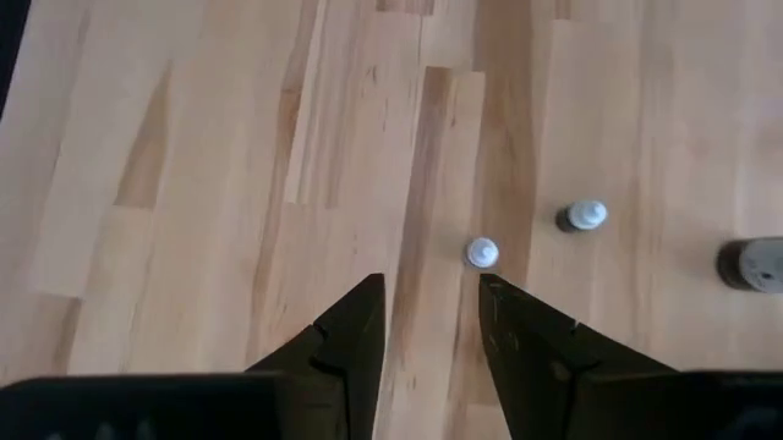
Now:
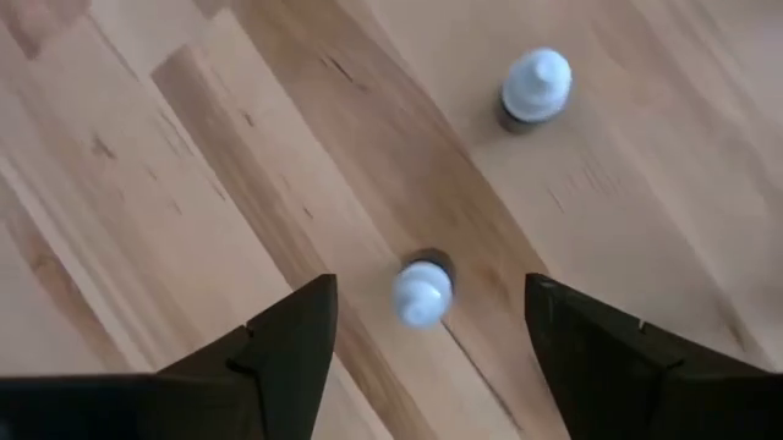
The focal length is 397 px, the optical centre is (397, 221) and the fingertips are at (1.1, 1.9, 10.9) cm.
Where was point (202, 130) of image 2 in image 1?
[429, 108]
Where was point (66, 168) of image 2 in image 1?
[346, 64]
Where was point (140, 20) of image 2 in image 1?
[442, 41]
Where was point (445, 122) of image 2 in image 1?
[534, 199]
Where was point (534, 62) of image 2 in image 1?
[595, 204]
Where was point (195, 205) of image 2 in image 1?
[394, 135]
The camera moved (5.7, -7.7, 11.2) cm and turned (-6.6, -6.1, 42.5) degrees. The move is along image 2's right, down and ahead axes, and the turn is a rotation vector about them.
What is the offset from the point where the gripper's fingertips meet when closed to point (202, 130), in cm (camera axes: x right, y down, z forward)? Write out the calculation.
Same point in image 1: (429, 108)
Lens distortion: small
With the camera's turn undone = (429, 108) rotated by (6.6, 6.1, -42.5) degrees = (365, 54)
Shift in x = 365 - 202 = 163 px
Pixels from centre = 365 - 397 = -32 px
Depth = (focal length * move right - pixels from centre * move ahead) / shift = (397 * 5.7 - (-32) * 11.2) / 163 = (2262.9 - (-358.4)) / 163 = 2621.3 / 163 = 16.1 cm
Right of the camera = (x - centre x) * depth / focal length = (202 - 397) * 16.1 / 397 = -7.9 cm
Down from the camera = (y - centre y) * depth / focal length = (130 - 221) * 16.1 / 397 = -3.7 cm
From the fingertips = (right, down, depth) - fingertips = (-7.9, -3.7, 16.1) - (1.1, 1.9, 10.9) = (-9.0, -5.6, 5.2) cm
Between the fingers? no
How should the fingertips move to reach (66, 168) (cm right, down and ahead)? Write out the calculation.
Same point in image 1: (346, 64)
Lens distortion: small
With the camera's turn undone = (346, 64) rotated by (6.6, 6.1, -42.5) degrees = (273, 81)
Shift in x = 273 - 66 = 207 px
Pixels from centre = 273 - 397 = -124 px
Depth = (focal length * move right - pixels from centre * move ahead) / shift = (397 * 5.7 - (-124) * 11.2) / 207 = (2262.9 - (-1388.8)) / 207 = 3651.7 / 207 = 17.6 cm
Right of the camera: about -14.9 cm
Down from the camera: about -2.4 cm
From the fingertips = (right, down, depth) - fingertips = (-14.9, -2.4, 17.6) - (1.1, 1.9, 10.9) = (-16.0, -4.3, 6.7) cm
Between the fingers? no
